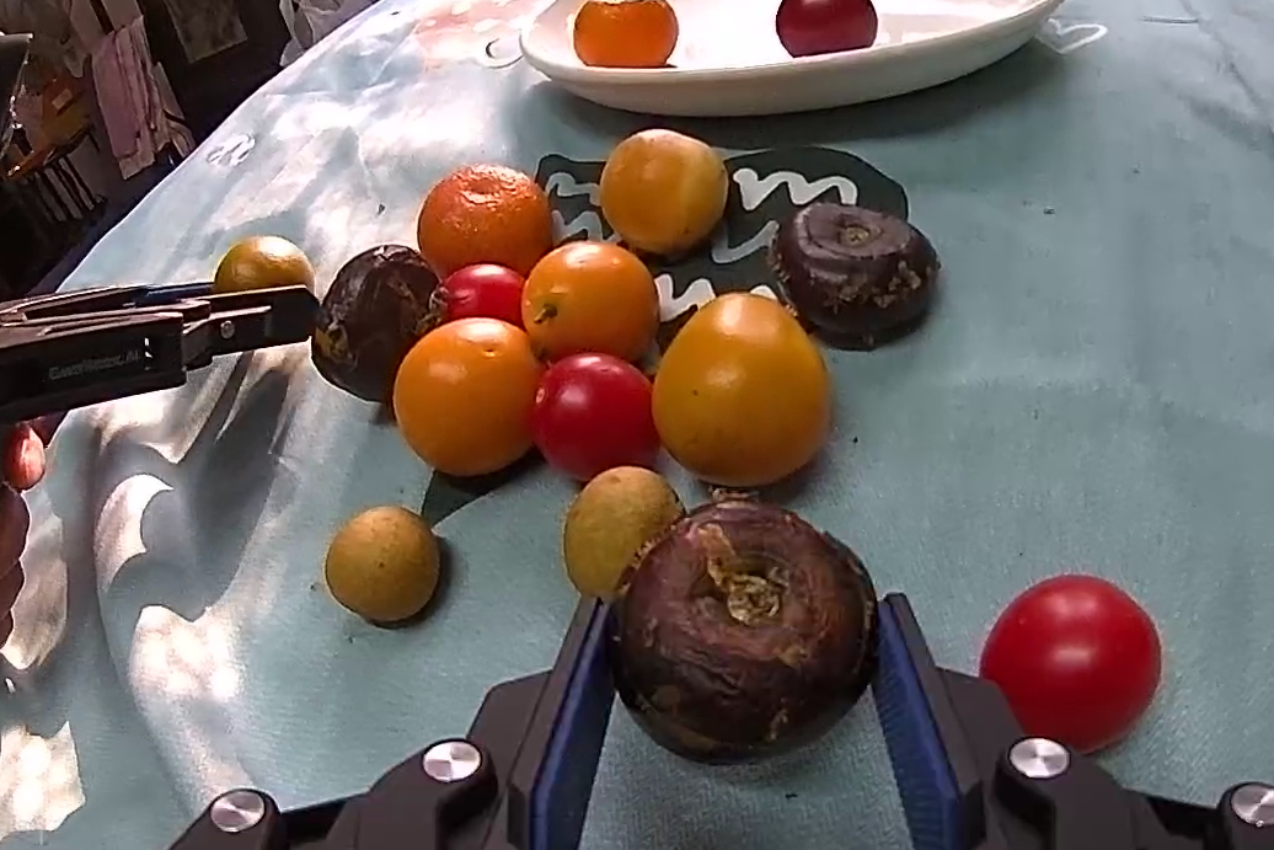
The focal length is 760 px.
Put a dot at the midpoint of the red tomato at pixel (1076, 657) and the fruit at pixel (742, 646): is the fruit at pixel (742, 646) to the dot's left or right?
[A] left
[B] right
Answer: A
Which direction, right or left, is a sideways-moving arm going if it passes over the fruit at pixel (742, 646) before the red tomato at pixel (1076, 657)?
[A] right
[B] left
Answer: A
